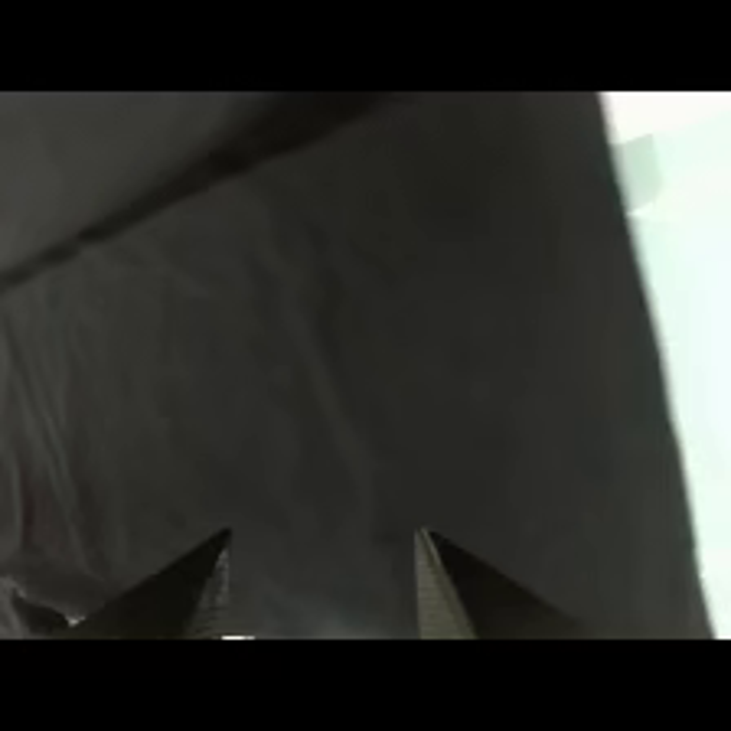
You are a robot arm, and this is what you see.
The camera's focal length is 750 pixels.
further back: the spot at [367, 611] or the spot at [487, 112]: the spot at [367, 611]
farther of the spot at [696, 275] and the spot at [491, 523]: the spot at [491, 523]
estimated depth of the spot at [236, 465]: 36.1 centimeters
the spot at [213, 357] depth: 34.8 centimeters
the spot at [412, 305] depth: 27.4 centimeters
